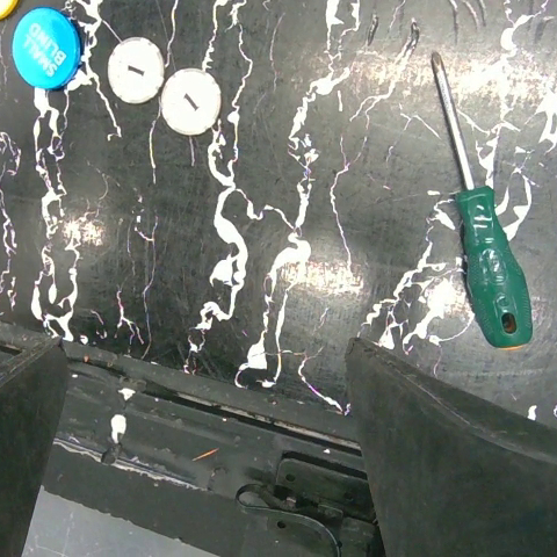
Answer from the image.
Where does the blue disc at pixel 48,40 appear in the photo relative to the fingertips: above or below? Above.
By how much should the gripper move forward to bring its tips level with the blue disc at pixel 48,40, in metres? 0.254 m.
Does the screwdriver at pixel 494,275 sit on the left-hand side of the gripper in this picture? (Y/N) N.
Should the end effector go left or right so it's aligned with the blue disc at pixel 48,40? Left.
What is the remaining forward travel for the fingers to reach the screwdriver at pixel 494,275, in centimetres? 8.6 cm.
